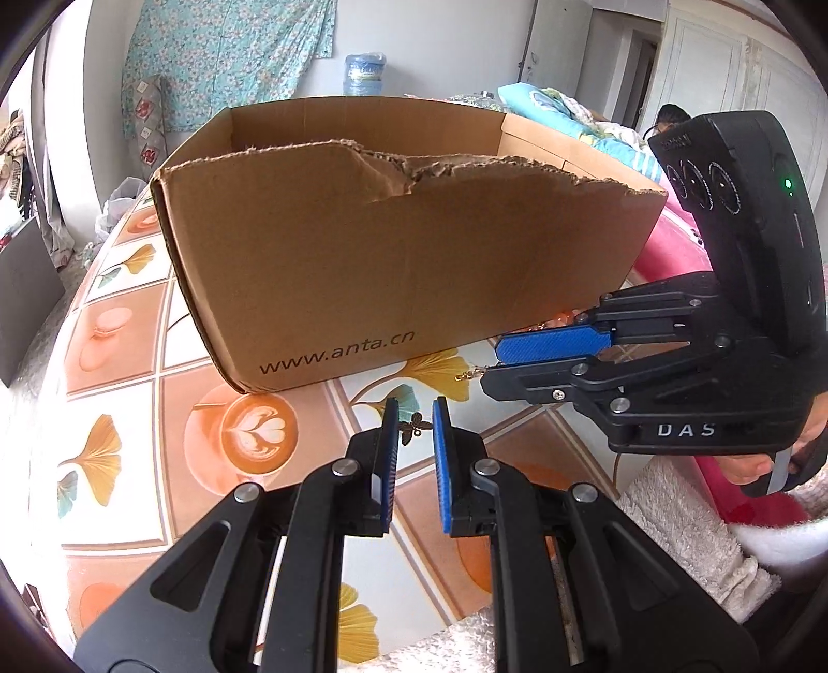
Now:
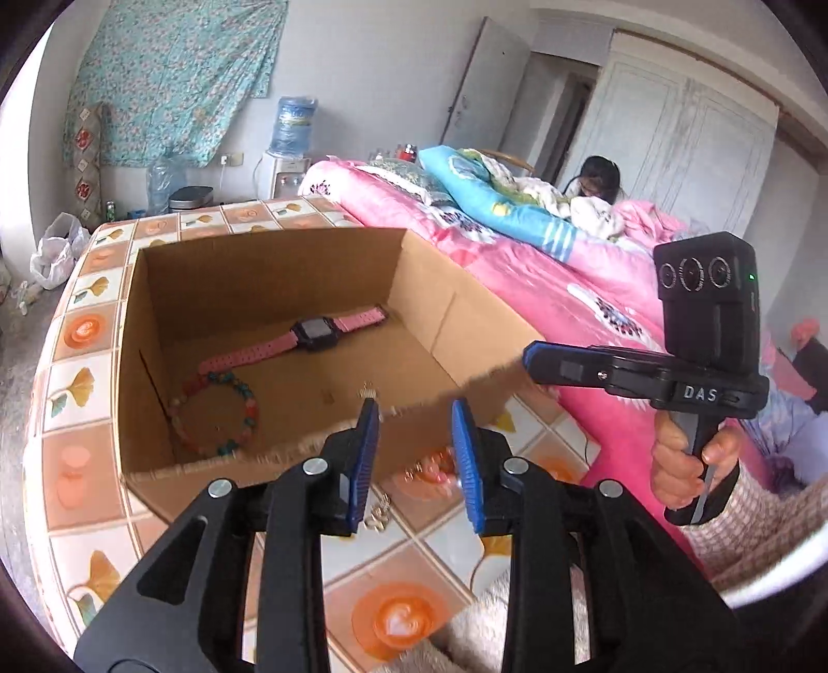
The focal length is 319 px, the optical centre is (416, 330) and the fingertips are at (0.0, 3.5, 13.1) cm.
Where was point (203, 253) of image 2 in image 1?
[292, 114]
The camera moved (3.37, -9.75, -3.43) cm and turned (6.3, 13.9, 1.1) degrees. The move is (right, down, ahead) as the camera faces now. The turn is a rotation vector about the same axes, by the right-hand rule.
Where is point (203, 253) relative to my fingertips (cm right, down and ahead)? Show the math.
Same point in image 1: (292, 114)
Lens distortion: too large to triangulate
Estimated depth ≈ 24.7 cm
Right of the camera ≈ -20.2 cm
Down from the camera ≈ -7.4 cm
Offset = (right, down, depth) - fingertips = (-20.2, -7.4, 24.7) - (0.0, 3.5, 13.1) = (-20.2, -10.9, 11.6) cm
Is that point where the fingertips would close? no
